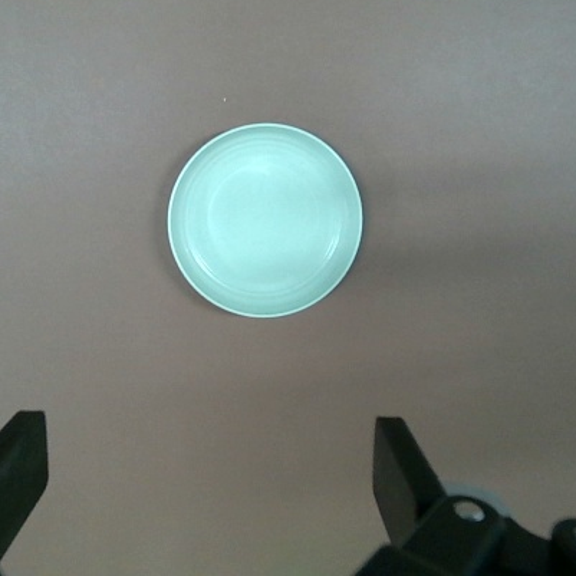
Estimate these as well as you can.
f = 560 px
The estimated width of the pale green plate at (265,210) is 18.0 cm.
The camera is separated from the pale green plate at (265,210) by 53.5 cm.
